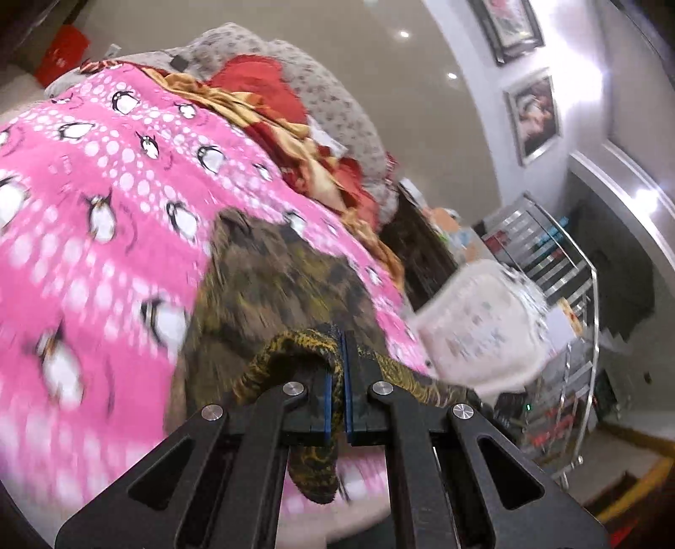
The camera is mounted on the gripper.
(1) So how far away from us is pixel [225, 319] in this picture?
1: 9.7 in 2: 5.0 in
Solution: 1
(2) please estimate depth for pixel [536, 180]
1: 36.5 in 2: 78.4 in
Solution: 2
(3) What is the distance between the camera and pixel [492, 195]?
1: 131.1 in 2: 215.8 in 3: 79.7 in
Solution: 3
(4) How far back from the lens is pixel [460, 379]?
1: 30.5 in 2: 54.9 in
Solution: 1
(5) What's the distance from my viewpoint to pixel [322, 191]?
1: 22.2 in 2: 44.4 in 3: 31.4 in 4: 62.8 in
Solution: 1
